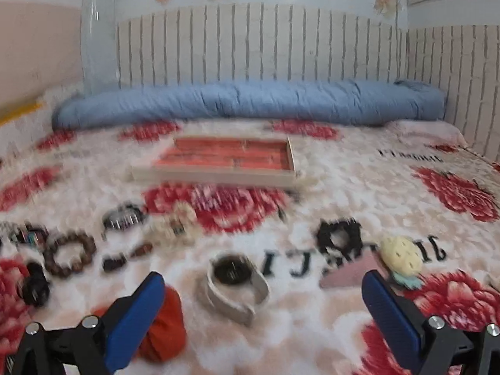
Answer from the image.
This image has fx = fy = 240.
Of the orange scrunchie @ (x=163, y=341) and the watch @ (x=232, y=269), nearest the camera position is the orange scrunchie.
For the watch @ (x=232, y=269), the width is 0.067 m.
